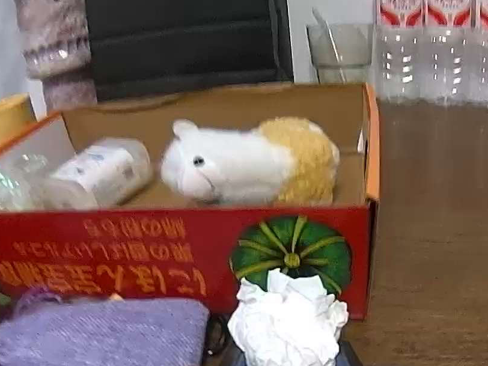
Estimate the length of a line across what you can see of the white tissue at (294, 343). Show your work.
True span ≈ 2.9 cm
Endpoints: (239, 346), (337, 341)
Span in pixels = √((337 − 239)² + (346 − 341)²) = 98 px
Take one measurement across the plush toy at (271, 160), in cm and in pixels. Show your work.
True span ≈ 11.9 cm
Endpoints: (163, 159), (338, 161)
Span in pixels = √((338 − 163)² + (161 − 159)²) = 175 px
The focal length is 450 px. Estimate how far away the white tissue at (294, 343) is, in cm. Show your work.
Distance from the camera = focal length × true span ÷ span in pixels = 450 × 2.9 ÷ 98 = 13.3 cm
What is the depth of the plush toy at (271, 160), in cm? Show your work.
Distance from the camera = focal length × true span ÷ span in pixels = 450 × 11.9 ÷ 175 = 30.6 cm
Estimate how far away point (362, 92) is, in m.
0.373
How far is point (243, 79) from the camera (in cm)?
50.1
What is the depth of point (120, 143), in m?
0.365
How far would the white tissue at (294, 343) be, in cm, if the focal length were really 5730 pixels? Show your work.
Distance from the camera = focal length × true span ÷ span in pixels = 5730 × 2.9 ÷ 98 = 169.6 cm
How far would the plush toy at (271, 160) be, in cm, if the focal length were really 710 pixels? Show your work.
Distance from the camera = focal length × true span ÷ span in pixels = 710 × 11.9 ÷ 175 = 48.3 cm
